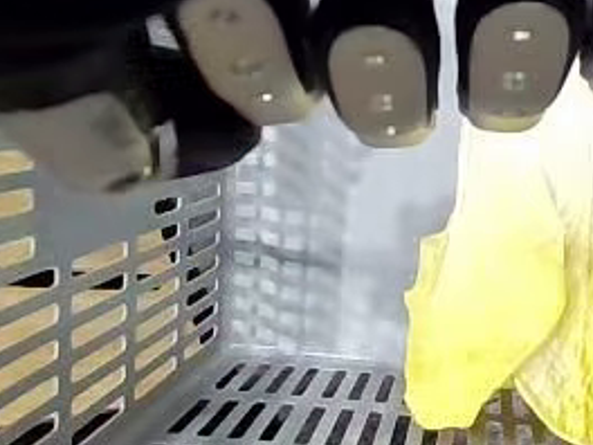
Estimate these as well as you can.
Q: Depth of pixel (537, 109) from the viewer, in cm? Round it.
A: 9 cm
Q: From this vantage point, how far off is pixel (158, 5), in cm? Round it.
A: 7 cm
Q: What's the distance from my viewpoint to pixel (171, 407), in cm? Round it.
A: 33 cm
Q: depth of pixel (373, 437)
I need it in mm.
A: 301 mm
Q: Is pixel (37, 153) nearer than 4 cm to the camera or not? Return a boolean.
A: false
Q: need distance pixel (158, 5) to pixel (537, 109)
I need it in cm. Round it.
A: 5 cm
